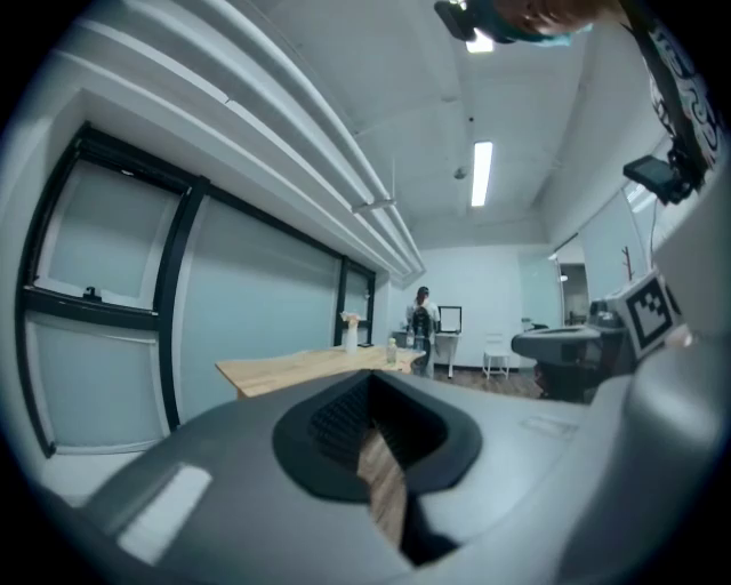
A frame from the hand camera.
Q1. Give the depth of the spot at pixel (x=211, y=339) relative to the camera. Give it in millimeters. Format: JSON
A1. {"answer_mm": 909}

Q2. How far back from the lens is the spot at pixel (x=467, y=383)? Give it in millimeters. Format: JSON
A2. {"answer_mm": 2323}

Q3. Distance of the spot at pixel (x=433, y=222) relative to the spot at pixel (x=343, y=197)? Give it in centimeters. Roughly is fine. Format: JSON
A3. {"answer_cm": 316}

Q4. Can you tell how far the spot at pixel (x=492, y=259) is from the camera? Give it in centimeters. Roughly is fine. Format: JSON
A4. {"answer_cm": 310}

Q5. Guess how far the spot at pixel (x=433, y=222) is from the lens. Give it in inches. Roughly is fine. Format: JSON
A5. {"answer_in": 152}

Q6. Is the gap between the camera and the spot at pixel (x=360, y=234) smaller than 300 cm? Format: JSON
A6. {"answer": true}

